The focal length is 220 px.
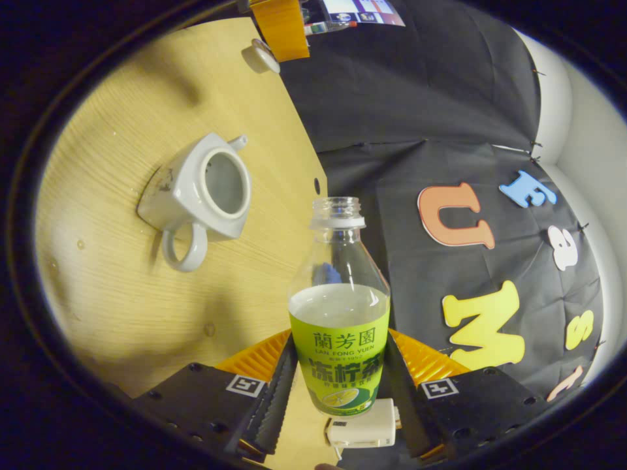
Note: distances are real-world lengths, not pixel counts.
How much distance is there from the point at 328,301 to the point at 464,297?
64.3 centimetres

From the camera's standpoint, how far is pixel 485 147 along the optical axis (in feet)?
2.015

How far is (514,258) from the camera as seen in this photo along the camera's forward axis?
49.3cm

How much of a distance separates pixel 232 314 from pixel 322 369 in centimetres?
11.6

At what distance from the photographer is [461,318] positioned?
494 millimetres

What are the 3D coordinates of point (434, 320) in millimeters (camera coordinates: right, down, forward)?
(359, 289, 526)

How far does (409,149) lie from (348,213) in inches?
30.21

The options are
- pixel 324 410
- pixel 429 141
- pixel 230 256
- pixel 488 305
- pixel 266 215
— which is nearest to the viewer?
pixel 324 410

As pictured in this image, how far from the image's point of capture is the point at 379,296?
10.7cm

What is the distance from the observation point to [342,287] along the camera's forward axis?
0.107 meters

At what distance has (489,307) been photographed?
468 millimetres

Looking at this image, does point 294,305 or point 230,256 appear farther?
point 230,256

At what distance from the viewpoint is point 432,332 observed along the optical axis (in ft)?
1.663

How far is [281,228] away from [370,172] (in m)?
0.533

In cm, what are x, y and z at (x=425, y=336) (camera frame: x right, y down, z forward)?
(32.7, 33.8, 50.8)

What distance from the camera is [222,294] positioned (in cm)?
18.0

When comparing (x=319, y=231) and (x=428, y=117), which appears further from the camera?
(x=428, y=117)

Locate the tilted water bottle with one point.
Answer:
[339,313]
